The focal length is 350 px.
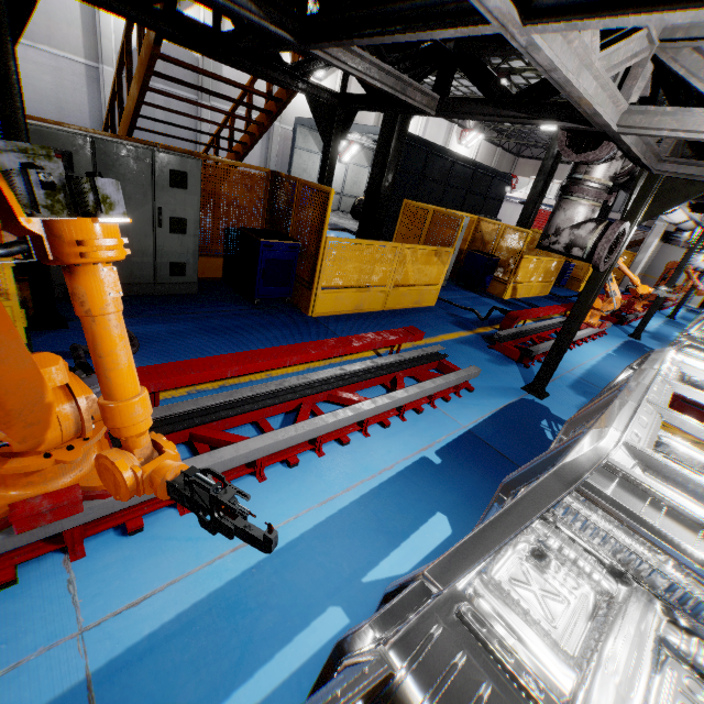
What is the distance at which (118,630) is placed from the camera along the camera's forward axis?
1.98 metres

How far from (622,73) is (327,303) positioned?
4.91m

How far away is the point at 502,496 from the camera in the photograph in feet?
6.59

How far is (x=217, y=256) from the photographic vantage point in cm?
703

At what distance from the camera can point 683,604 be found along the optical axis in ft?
7.69

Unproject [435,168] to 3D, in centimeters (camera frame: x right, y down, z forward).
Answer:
(383, -846, 1625)

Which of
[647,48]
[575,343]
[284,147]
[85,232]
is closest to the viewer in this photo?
[85,232]

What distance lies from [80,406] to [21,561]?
3.92 feet

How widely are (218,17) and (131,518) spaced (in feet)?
17.5

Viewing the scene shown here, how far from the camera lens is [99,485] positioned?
2.19 meters

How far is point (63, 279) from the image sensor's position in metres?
5.04

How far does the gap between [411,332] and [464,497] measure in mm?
2595

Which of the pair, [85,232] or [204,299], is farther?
[204,299]

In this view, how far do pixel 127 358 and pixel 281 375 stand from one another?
3.21m

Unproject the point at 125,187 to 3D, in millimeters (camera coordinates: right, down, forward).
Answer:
(-3206, -2332, 4992)

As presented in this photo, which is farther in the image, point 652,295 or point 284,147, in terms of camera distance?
point 284,147

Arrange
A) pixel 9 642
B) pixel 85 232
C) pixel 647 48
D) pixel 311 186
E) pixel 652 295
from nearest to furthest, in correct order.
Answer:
1. pixel 85 232
2. pixel 9 642
3. pixel 647 48
4. pixel 311 186
5. pixel 652 295

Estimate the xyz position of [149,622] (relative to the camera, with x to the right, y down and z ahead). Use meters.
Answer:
(-1.18, 1.57, 2.04)

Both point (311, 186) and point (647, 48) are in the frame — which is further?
point (311, 186)

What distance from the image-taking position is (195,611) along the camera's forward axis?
7.02 feet

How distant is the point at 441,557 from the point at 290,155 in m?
22.0

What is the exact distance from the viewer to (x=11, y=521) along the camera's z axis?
6.40 ft

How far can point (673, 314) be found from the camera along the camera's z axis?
53.6ft
